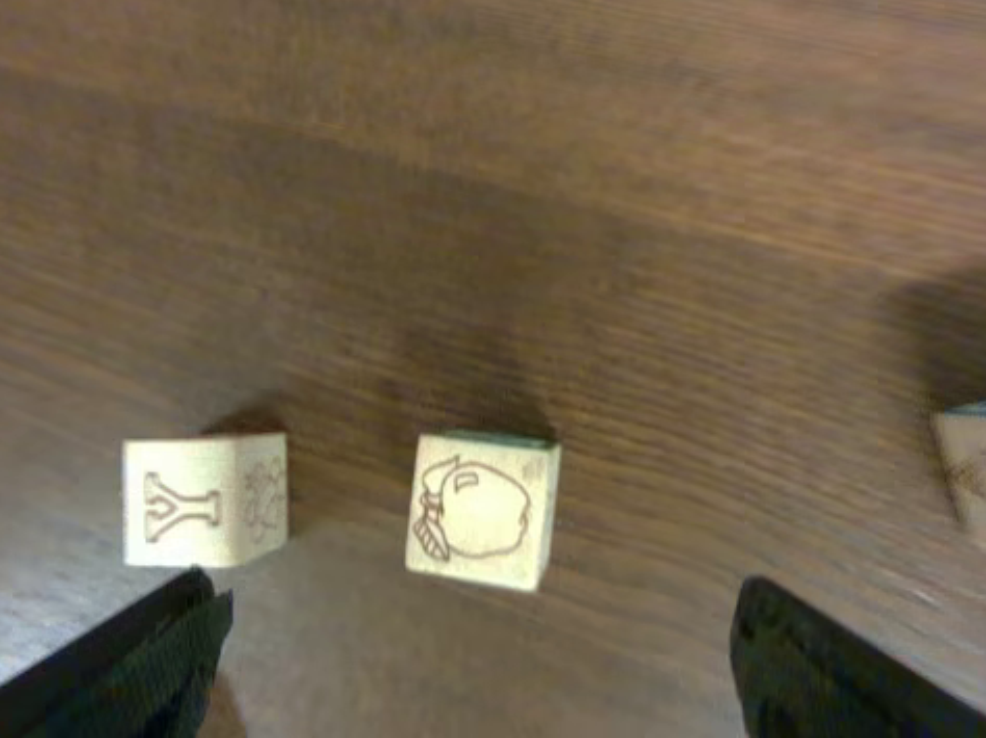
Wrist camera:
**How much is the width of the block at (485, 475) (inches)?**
1.2 inches

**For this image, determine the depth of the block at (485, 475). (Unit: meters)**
0.146 meters

